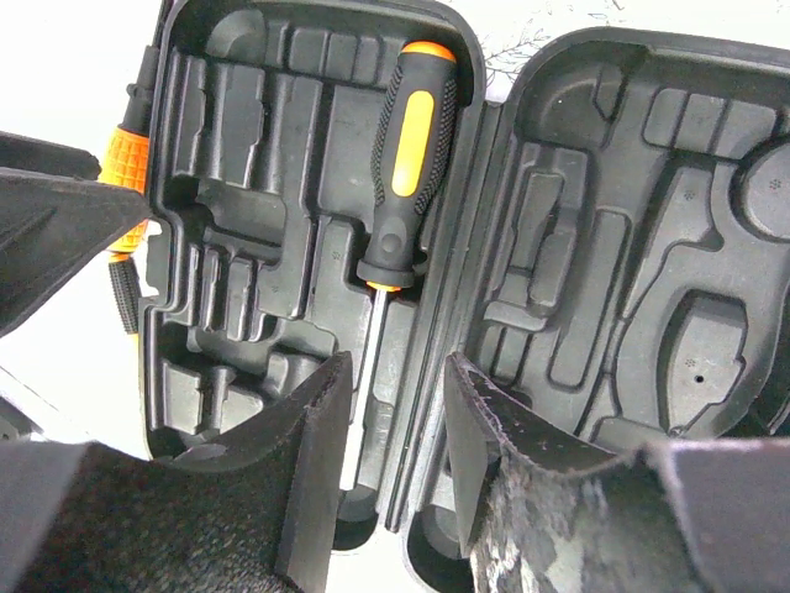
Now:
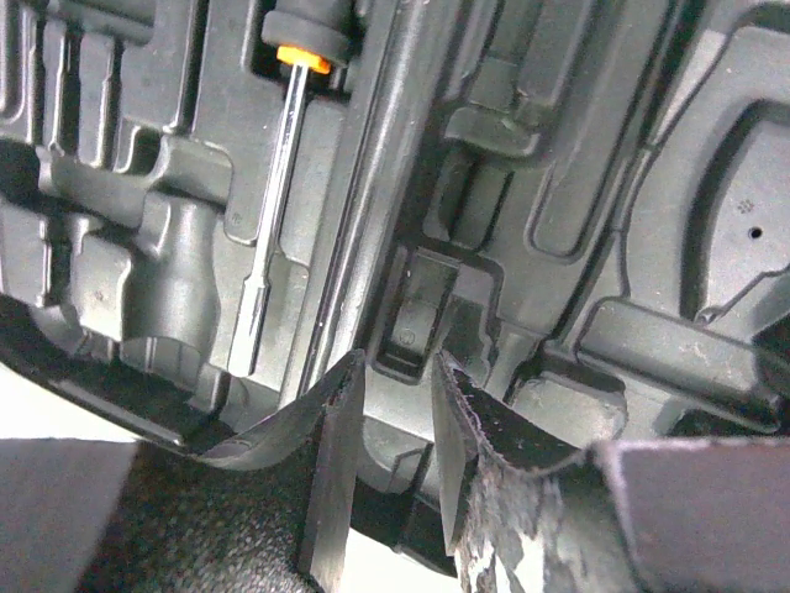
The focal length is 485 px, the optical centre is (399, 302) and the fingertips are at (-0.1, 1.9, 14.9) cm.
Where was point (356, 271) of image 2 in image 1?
[430, 409]
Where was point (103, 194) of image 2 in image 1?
[241, 357]
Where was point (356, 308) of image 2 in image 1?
[431, 437]
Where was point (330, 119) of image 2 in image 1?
[405, 312]
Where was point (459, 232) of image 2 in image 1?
[498, 373]
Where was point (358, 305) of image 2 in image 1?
[433, 435]
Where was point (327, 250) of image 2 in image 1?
[409, 398]
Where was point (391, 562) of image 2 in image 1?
out of view
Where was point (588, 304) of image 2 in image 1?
[594, 421]
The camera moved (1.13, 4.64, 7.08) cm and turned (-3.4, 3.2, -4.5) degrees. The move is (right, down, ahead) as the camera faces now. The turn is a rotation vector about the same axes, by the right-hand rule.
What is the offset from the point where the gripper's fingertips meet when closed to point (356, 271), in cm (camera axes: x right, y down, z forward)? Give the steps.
In image 1: (430, 409)
Lens distortion: small
Without the rotation = (430, 409) rotated by (3.4, -3.2, 4.5) degrees = (395, 380)
Disparity in y = 380 - 271 = 109 px
Pixels from centre = 380 - 302 = 78 px
Depth = (focal length × move down - pixels from centre × move ahead) / disparity = (485 × 4.64 - 78 × 7.08) / 109 = (2250.4 - 552.24) / 109 = 1698.16 / 109 = 15.6 cm
Right of the camera = (x - centre x) × depth / focal length = (356 - 399) × 15.6 / 485 = -1.4 cm
Down from the camera = (y - centre y) × depth / focal length = (271 - 302) × 15.6 / 485 = -1.0 cm
Offset = (right, down, depth) - fingertips = (-1.4, -1.0, 15.6) - (-0.1, 1.9, 14.9) = (-1.3, -2.9, 0.7) cm
Between the fingers? no
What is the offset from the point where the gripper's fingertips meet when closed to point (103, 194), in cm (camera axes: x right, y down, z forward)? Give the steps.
In image 1: (241, 357)
Lens distortion: small
Without the rotation = (241, 357) rotated by (3.4, -3.2, 4.5) degrees = (208, 315)
Disparity in y = 315 - 194 = 121 px
Pixels from centre = 315 - 302 = 13 px
Depth = (focal length × move down - pixels from centre × move ahead) / disparity = (485 × 4.64 - 13 × 7.08) / 121 = (2250.4 - 92.04) / 121 = 2158.36 / 121 = 17.8 cm
Right of the camera ≈ -11.0 cm
Down from the camera ≈ -4.0 cm
Offset = (right, down, depth) - fingertips = (-11.0, -4.0, 17.8) - (-0.1, 1.9, 14.9) = (-10.9, -5.9, 2.9) cm
Between the fingers? no
